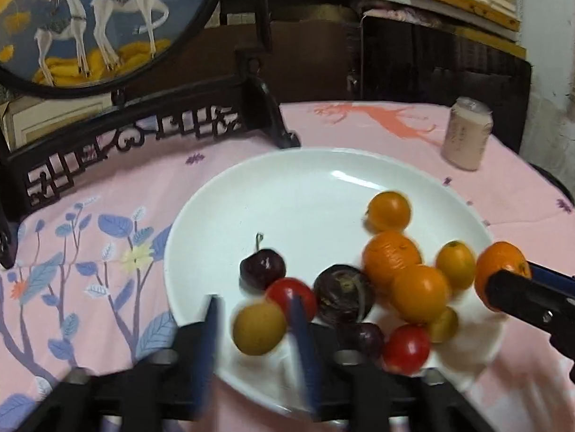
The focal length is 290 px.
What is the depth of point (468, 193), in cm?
27.7
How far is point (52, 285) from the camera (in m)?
0.21
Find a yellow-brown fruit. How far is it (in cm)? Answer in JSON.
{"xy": [258, 328], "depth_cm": 11.2}
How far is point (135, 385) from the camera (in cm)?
6.5
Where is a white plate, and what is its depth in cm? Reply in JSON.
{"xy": [301, 174], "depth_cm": 28.1}
